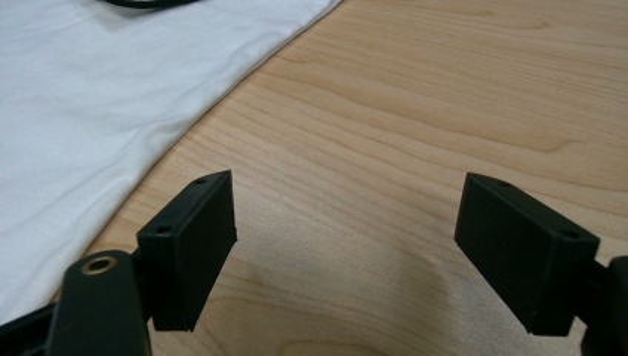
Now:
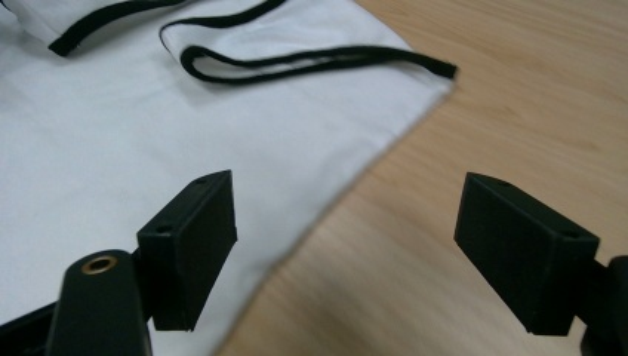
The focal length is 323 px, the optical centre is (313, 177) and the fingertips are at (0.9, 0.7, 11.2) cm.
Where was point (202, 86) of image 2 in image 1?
[119, 15]
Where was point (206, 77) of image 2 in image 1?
[128, 3]
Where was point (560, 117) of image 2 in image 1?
out of view
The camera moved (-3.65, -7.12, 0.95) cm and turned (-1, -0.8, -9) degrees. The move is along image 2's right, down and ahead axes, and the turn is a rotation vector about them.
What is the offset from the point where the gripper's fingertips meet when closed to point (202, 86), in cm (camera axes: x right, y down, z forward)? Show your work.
Same point in image 1: (119, 15)
Lens distortion: small
With the camera's turn undone = (119, 15) rotated by (1, 0.8, 9) degrees = (151, -19)
Disparity in y = -19 − 86 = -105 px
Pixels from centre = -19 − 177 = -196 px
Depth = (focal length × move down − pixels from centre × move ahead) ÷ disparity = (323 × (-7.12) − (-196) × 0.95) ÷ (-105) = (-2299.76 − (-186.2)) ÷ (-105) = -2113.56 ÷ (-105) = 20.1 cm
Right of the camera = (x − centre x) × depth ÷ focal length = (202 − 313) × 20.1 ÷ 323 = -6.9 cm
Down from the camera = (y − centre y) × depth ÷ focal length = (86 − 177) × 20.1 ÷ 323 = -5.7 cm
From the fingertips = (right, down, depth) − fingertips = (-6.9, -5.7, 20.1) − (0.9, 0.7, 11.2) = (-7.8, -6.4, 8.9) cm
Is that point where the fingertips would close? no
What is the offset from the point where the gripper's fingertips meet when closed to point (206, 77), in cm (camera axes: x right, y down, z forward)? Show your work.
Same point in image 1: (128, 3)
Lens distortion: small
With the camera's turn undone = (128, 3) rotated by (1, 0.8, 9) degrees = (162, -30)
Disparity in y = -30 − 77 = -107 px
Pixels from centre = -30 − 177 = -207 px
Depth = (focal length × move down − pixels from centre × move ahead) ÷ disparity = (323 × (-7.12) − (-207) × 0.95) ÷ (-107) = (-2299.76 − (-196.65)) ÷ (-107) = -2103.11 ÷ (-107) = 19.7 cm
Right of the camera = (x − centre x) × depth ÷ focal length = (206 − 313) × 19.7 ÷ 323 = -6.5 cm
Down from the camera = (y − centre y) × depth ÷ focal length = (77 − 177) × 19.7 ÷ 323 = -6.1 cm
From the fingertips = (right, down, depth) − fingertips = (-6.5, -6.1, 19.7) − (0.9, 0.7, 11.2) = (-7.4, -6.8, 8.5) cm
Is that point where the fingertips would close? no
